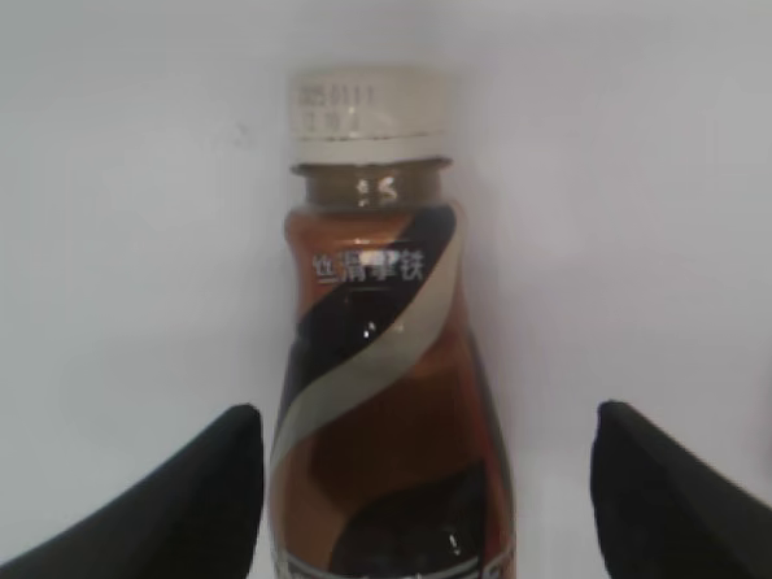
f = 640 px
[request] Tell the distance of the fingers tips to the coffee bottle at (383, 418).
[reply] approximately 0.4 inches
